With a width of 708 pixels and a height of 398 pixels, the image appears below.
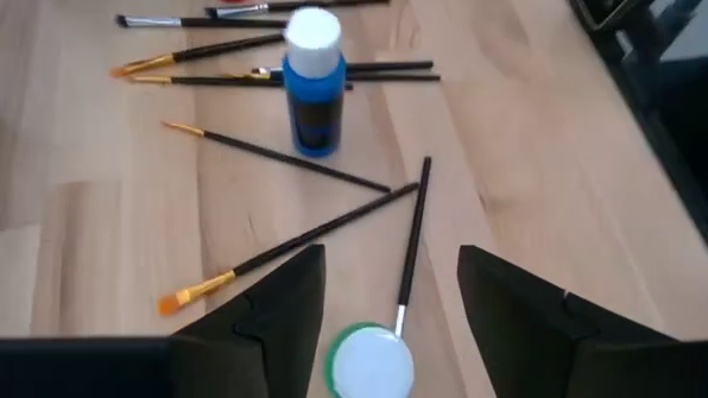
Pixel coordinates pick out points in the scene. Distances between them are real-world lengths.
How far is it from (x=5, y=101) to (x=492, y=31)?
14.37 inches

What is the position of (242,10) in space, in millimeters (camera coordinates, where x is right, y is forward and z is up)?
(-88, 305, 150)

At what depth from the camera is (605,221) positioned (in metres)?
0.259

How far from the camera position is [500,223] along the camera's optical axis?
0.252 metres

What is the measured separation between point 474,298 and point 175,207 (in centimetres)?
20.4

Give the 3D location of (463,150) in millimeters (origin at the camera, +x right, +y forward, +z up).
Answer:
(78, 272, 35)

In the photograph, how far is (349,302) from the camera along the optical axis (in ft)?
0.739

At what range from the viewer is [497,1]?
33.5 cm

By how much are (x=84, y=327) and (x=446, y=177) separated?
0.232 metres

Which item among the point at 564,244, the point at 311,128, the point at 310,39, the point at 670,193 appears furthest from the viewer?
the point at 670,193

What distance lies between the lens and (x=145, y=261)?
0.225 meters

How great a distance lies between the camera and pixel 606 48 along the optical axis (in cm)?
31.8

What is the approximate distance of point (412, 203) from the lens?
0.253m

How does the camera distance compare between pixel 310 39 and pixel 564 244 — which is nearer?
pixel 310 39

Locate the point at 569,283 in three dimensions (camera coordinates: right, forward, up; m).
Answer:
(0.136, 0.240, -0.053)

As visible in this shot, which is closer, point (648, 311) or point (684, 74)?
point (648, 311)

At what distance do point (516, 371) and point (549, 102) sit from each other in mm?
274

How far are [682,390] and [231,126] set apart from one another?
26.5cm

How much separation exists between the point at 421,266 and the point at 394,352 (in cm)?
11.7

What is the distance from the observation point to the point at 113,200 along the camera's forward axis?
0.238 metres

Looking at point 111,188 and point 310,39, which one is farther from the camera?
point 111,188

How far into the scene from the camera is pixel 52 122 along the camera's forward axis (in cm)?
25.6

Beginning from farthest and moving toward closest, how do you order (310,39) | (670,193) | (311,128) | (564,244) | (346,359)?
(670,193), (564,244), (311,128), (310,39), (346,359)
